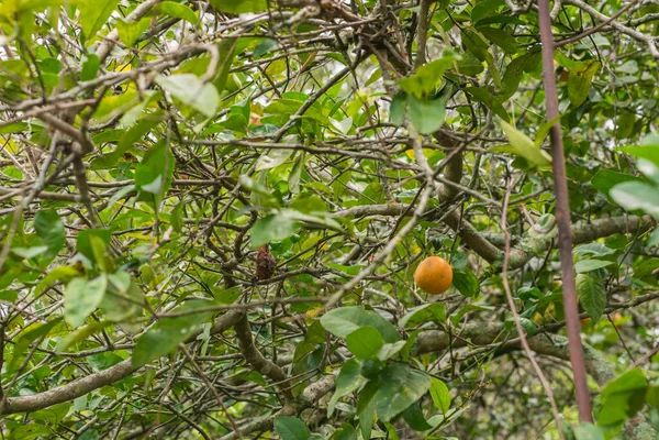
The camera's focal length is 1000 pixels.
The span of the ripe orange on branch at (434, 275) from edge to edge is 0.06 m.
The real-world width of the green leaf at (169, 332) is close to 0.04 m.
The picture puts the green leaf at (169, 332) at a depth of 1.23 m.
